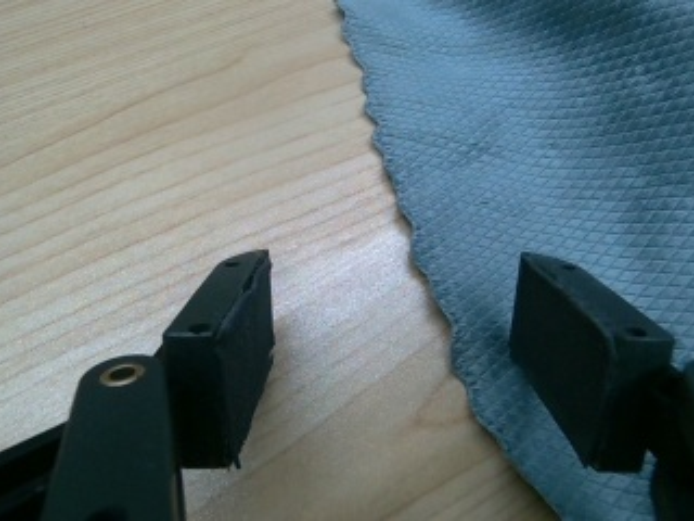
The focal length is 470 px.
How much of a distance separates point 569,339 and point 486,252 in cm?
3.4

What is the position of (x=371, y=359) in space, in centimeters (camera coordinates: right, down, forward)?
(0.6, 2.2, 10.6)

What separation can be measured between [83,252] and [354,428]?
8.1cm

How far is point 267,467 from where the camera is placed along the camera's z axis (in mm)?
94

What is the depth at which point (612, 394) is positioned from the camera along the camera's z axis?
65 mm

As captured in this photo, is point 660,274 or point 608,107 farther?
point 608,107

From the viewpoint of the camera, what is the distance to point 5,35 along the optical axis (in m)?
0.166

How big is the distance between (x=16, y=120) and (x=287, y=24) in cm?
9.4

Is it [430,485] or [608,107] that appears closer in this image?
[430,485]

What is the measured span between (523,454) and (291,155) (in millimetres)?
97

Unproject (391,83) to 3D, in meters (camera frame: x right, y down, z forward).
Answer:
(0.014, -0.057, 0.151)

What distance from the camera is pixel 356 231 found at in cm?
12.4

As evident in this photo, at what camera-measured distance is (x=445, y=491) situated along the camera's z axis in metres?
0.092

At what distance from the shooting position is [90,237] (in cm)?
12.2

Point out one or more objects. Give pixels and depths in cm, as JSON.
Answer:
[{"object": "cloth", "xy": [623, 140], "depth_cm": 13.3}]

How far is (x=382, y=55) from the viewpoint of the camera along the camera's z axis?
15.8 cm

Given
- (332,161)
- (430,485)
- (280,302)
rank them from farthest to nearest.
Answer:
(332,161) → (280,302) → (430,485)

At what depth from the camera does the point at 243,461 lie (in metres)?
0.095
